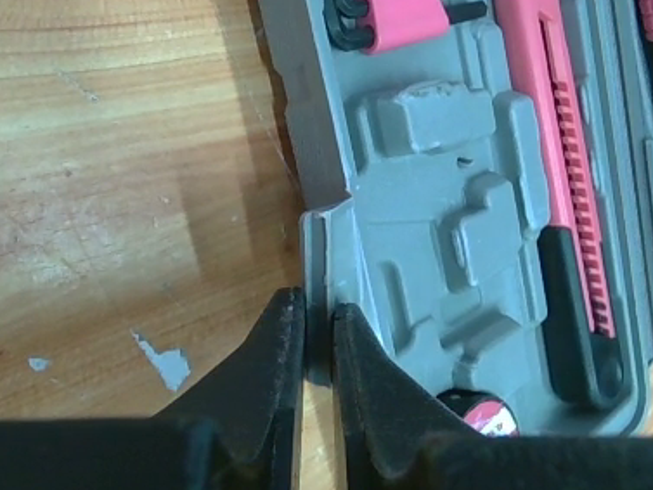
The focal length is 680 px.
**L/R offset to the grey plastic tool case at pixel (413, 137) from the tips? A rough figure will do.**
1 inch right

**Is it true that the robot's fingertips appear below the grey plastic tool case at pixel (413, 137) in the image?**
yes

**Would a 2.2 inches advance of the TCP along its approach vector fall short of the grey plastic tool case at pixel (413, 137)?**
no

